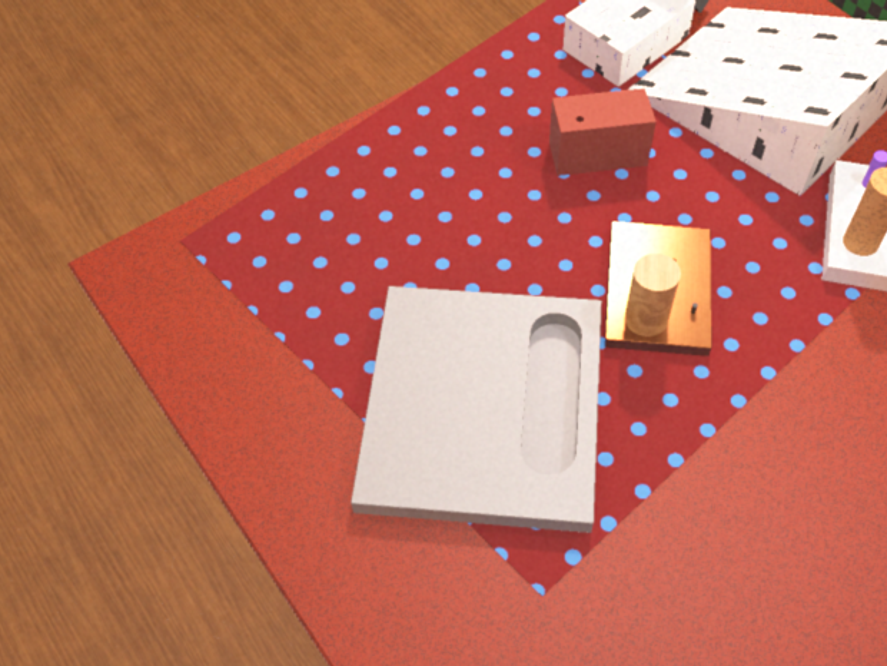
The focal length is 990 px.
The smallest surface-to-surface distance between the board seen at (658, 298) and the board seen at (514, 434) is 0.5 cm.
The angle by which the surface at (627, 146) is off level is 90 deg.
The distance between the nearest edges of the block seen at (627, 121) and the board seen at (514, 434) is 13.7 cm.
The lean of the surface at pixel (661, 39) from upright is 0 deg.
